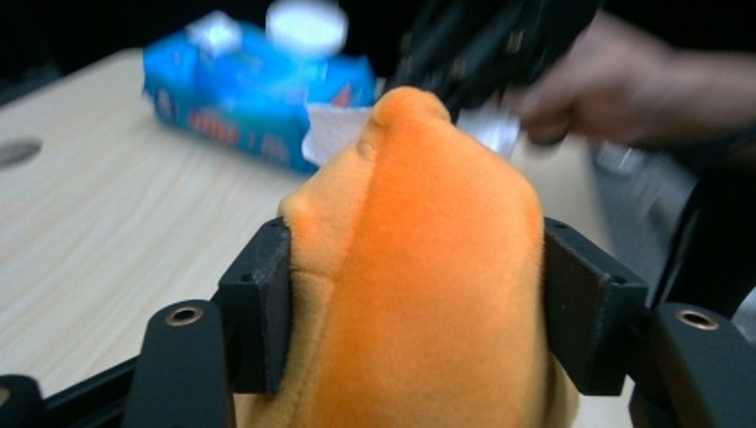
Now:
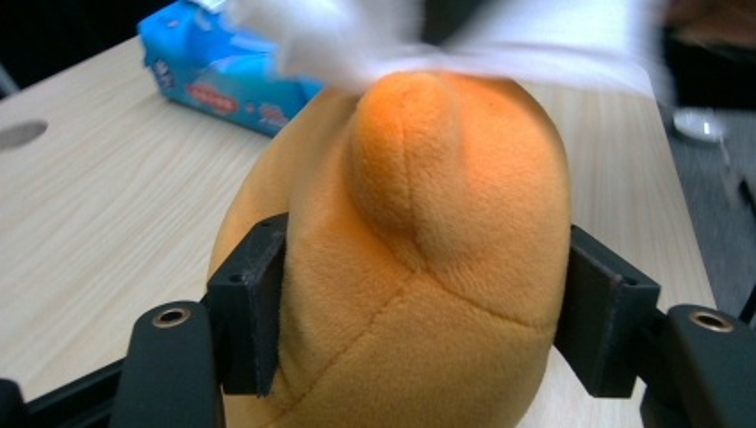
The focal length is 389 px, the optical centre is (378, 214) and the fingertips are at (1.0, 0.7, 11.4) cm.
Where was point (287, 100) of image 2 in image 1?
[287, 130]
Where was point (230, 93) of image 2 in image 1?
[232, 121]
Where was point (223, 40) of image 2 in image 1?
[228, 74]
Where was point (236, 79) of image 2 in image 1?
[239, 109]
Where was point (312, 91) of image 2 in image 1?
[307, 123]
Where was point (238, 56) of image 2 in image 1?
[242, 90]
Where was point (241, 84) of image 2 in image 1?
[243, 114]
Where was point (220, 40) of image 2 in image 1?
[224, 74]
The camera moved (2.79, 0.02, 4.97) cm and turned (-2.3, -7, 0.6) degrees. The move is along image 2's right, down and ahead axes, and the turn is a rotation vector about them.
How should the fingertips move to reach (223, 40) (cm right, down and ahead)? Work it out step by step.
Match in image 1: (228, 74)
Lens distortion: small
Without the rotation = (228, 74) rotated by (2.3, 7, -0.6) degrees = (277, 63)
Parallax in x = 277 - 223 = 54 px
Pixels from centre = 277 - 378 = -101 px
Depth = (focal length · move right - pixels from centre · move ahead) / parallax = (389 · 2.79 - (-101) · 4.97) / 54 = (1085.31 - (-501.97)) / 54 = 1587.28 / 54 = 29.4 cm
Right of the camera ≈ -11.8 cm
Down from the camera ≈ -13.3 cm
Offset = (right, down, depth) - fingertips = (-11.8, -13.3, 29.4) - (1.0, 0.7, 11.4) = (-12.8, -14.0, 18.0) cm
Between the fingers? no
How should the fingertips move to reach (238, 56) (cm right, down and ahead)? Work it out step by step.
Match in image 1: (242, 90)
Lens distortion: small
Without the rotation = (242, 90) rotated by (2.3, 7, -0.6) degrees = (291, 78)
Parallax in x = 291 - 238 = 53 px
Pixels from centre = 291 - 378 = -87 px
Depth = (focal length · move right - pixels from centre · move ahead) / parallax = (389 · 2.79 - (-87) · 4.97) / 53 = (1085.31 - (-432.39)) / 53 = 1517.7 / 53 = 28.6 cm
Right of the camera ≈ -10.4 cm
Down from the camera ≈ -11.8 cm
Offset = (right, down, depth) - fingertips = (-10.4, -11.8, 28.6) - (1.0, 0.7, 11.4) = (-11.4, -12.5, 17.2) cm
Between the fingers? no
